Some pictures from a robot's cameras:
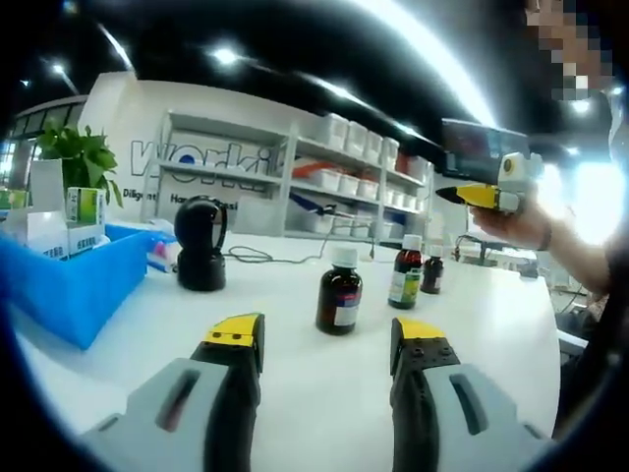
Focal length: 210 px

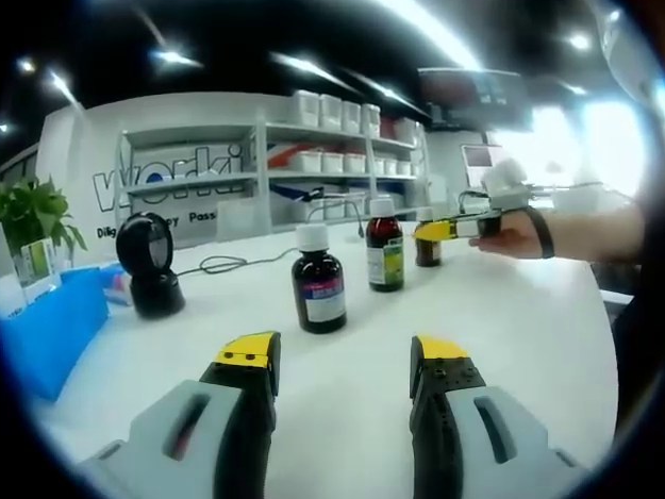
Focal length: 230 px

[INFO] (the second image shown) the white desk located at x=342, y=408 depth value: 5 inches
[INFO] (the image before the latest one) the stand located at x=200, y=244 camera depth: 11 inches
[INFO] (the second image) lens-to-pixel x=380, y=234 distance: 11 inches
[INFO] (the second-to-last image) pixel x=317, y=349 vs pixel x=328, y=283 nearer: pixel x=317, y=349
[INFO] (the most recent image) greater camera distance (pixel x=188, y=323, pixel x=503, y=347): pixel x=188, y=323
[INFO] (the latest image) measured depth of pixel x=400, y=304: 10 inches
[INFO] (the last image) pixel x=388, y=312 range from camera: 10 inches
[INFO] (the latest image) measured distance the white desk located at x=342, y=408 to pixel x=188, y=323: 9 inches
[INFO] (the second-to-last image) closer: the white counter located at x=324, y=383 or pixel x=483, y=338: the white counter located at x=324, y=383
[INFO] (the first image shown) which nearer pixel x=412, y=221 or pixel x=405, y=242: pixel x=405, y=242
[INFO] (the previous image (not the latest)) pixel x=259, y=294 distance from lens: 13 inches
